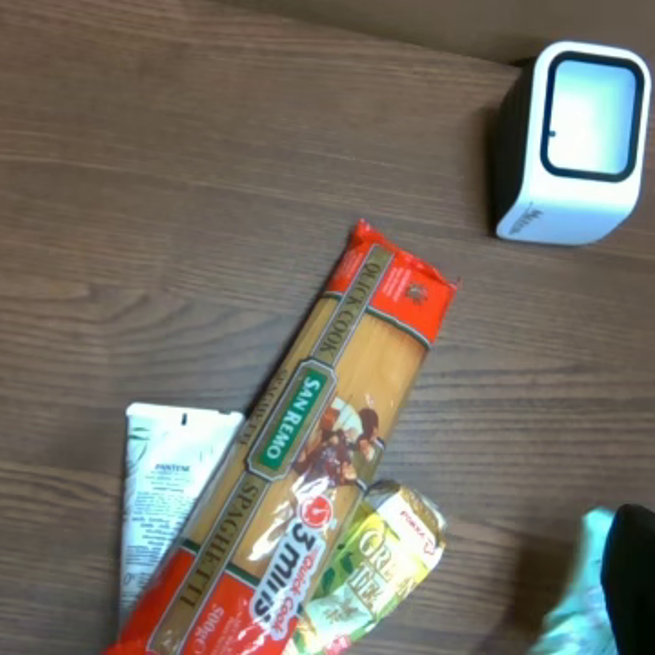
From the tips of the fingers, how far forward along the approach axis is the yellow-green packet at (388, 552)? 18.0 centimeters.
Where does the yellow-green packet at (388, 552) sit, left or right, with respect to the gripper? Right.
